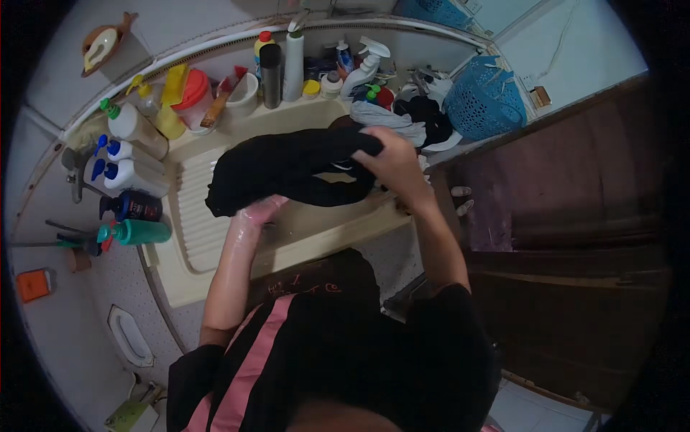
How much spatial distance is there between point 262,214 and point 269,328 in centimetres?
18.9

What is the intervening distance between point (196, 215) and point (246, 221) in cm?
31.7

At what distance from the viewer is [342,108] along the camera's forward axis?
66.5 cm

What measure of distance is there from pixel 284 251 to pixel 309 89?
48.5cm

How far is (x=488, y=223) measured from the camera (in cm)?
169.0

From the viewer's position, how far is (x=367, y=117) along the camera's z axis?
54.9cm

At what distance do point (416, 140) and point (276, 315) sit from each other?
1.945 feet

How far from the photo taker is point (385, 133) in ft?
0.943

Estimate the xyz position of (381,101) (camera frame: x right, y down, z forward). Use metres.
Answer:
(0.131, -0.360, 0.652)

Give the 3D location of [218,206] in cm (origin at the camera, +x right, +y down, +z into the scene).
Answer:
(-21.9, -0.9, 35.0)

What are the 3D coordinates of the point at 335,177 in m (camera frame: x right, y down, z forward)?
(-0.010, -0.060, 0.382)

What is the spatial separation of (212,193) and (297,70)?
1.278 feet

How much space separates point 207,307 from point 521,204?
8.735 feet

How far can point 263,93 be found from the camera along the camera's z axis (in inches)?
21.21

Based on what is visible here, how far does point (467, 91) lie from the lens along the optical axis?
2.086 feet

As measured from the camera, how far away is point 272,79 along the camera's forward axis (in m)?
0.481

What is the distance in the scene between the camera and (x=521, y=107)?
63.2 cm

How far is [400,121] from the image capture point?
57.2 cm
